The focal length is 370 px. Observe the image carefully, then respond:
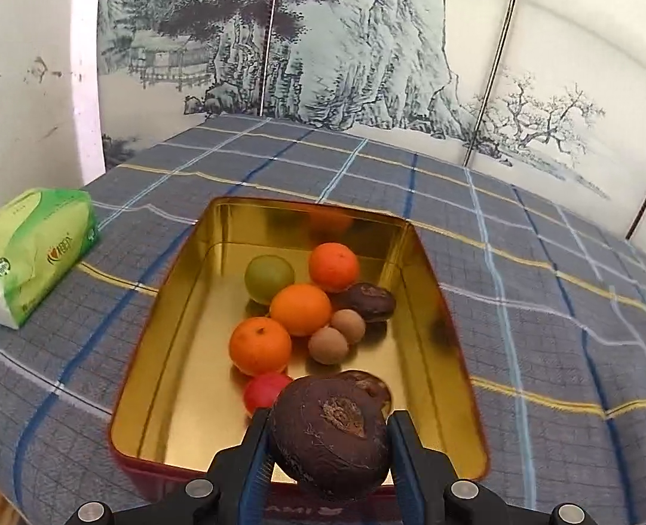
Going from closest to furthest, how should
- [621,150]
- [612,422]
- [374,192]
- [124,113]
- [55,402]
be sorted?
[55,402], [612,422], [374,192], [621,150], [124,113]

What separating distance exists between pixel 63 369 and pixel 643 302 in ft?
2.33

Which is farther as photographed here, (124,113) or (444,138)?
(124,113)

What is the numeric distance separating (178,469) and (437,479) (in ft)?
0.34

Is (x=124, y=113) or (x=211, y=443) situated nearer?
(x=211, y=443)

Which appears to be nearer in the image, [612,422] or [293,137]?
[612,422]

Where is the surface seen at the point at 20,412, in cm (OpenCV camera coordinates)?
(-19.9, 8.6, 16.3)

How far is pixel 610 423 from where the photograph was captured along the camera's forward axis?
21.9cm

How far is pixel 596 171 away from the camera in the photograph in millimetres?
701

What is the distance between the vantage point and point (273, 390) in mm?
185

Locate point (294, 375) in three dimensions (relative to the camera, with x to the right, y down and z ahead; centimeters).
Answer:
(-1.8, 7.2, 22.8)

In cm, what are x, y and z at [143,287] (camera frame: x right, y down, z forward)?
(-14.7, 1.6, 27.6)

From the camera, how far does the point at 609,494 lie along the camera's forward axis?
6.56 inches

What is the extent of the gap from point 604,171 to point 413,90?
50.5 centimetres

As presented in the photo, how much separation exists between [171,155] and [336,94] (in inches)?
16.72

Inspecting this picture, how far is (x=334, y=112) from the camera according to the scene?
31.67 inches

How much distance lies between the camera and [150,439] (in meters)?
0.17

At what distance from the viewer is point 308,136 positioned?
2.216 feet

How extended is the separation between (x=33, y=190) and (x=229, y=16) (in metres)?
0.66

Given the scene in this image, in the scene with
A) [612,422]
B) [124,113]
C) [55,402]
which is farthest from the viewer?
[124,113]

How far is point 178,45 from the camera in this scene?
2.432 ft

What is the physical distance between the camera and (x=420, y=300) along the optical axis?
10.76 inches

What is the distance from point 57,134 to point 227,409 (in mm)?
1038
